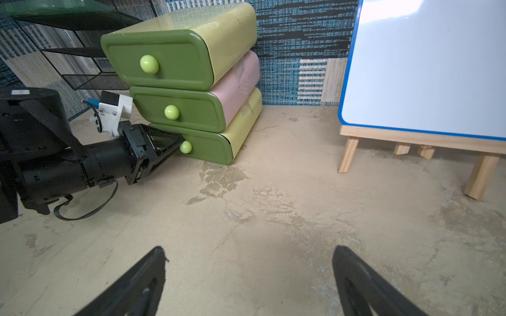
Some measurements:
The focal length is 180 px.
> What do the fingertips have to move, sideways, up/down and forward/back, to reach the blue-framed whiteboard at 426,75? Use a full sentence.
In the tool frame, the blue-framed whiteboard is offset from the fingertips by 23.5 cm right, 7.3 cm up and 19.9 cm forward.
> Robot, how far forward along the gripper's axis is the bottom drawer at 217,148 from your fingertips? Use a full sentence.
Along where the gripper points, the separation between its tips and the bottom drawer at 217,148 is 25.5 cm.
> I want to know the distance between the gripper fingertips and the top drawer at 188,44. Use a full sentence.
Measured at the fingertips, my distance to the top drawer at 188,44 is 24.8 cm.
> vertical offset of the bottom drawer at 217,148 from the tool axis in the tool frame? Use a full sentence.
The up/down offset of the bottom drawer at 217,148 from the tool axis, in the end effector's frame, is 5.5 cm down.
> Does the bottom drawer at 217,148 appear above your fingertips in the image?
Yes.
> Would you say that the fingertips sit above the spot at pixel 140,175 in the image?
No.
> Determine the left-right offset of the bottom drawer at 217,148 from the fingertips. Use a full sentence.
The arm's lateral step to align the jaws with the bottom drawer at 217,148 is 6.7 cm left.
